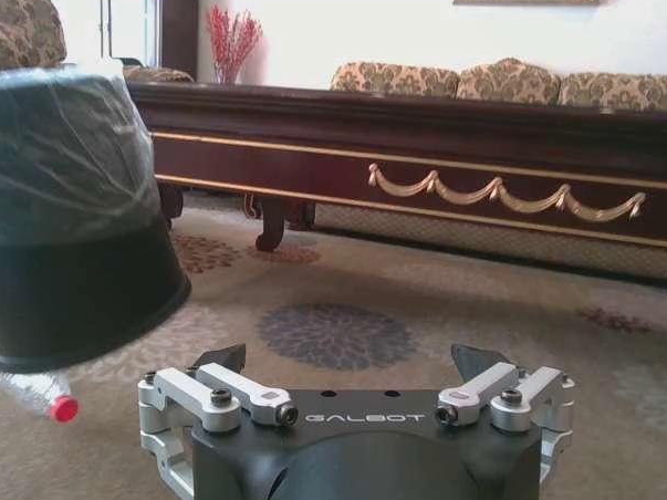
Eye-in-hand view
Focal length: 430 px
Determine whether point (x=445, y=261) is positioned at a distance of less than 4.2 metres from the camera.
yes
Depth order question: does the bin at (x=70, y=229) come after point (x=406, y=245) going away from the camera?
no
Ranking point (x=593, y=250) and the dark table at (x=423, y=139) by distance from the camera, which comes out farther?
point (x=593, y=250)
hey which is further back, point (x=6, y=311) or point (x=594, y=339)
point (x=594, y=339)
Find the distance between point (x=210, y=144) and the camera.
about 0.909 metres
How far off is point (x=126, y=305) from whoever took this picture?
about 0.443 metres
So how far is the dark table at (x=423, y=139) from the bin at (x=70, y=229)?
about 0.585 metres
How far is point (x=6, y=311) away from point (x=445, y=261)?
about 1.652 metres
